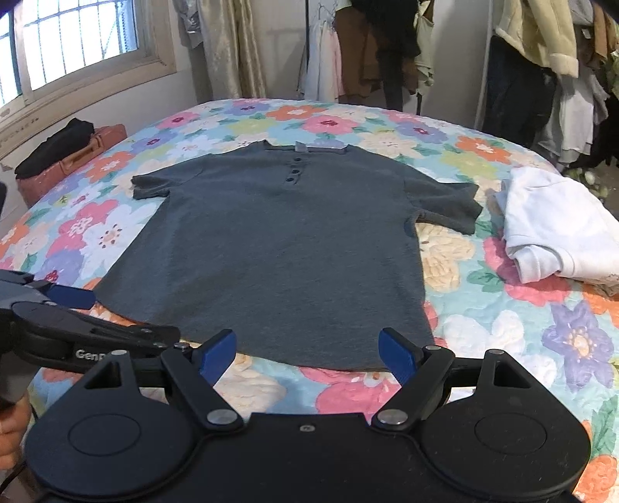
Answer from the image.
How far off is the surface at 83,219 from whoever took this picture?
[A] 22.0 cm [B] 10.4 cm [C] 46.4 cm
[C] 46.4 cm
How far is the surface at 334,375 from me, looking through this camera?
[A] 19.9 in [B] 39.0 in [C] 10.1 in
[C] 10.1 in
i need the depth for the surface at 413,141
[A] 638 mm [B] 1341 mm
[A] 638 mm
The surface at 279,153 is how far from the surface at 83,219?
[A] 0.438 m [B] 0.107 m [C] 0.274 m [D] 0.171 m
[A] 0.438 m
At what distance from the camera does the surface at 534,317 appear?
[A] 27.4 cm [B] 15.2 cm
[A] 27.4 cm
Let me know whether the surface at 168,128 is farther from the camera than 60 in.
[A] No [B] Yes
[A] No
